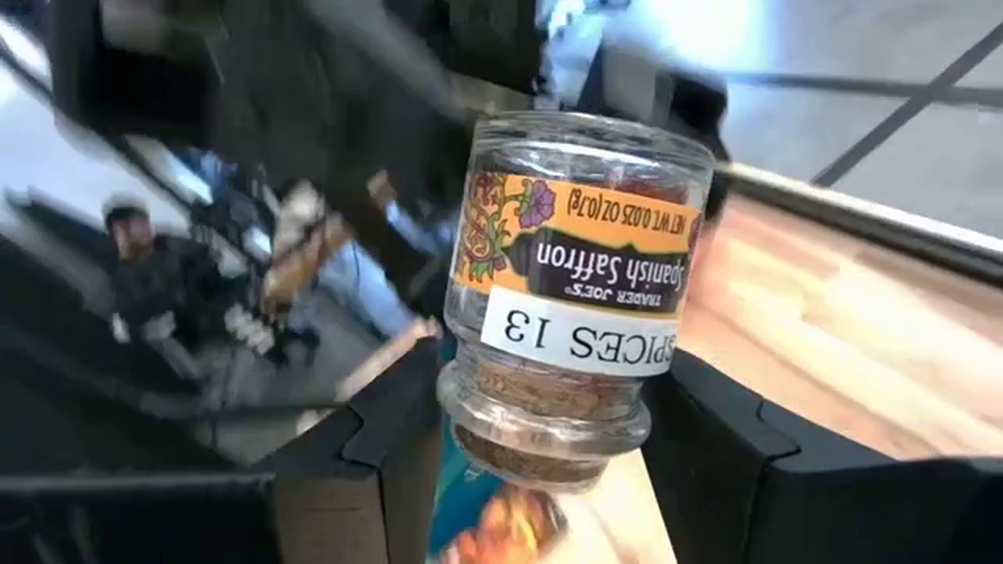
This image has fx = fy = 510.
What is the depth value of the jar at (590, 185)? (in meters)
0.077 m
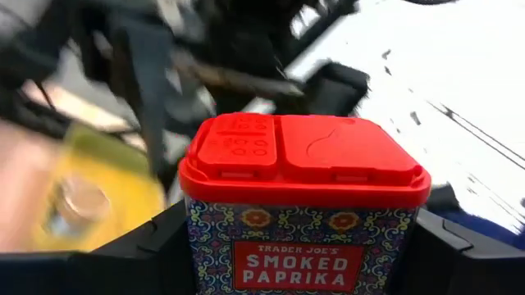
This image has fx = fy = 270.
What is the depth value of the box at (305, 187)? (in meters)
0.064 m
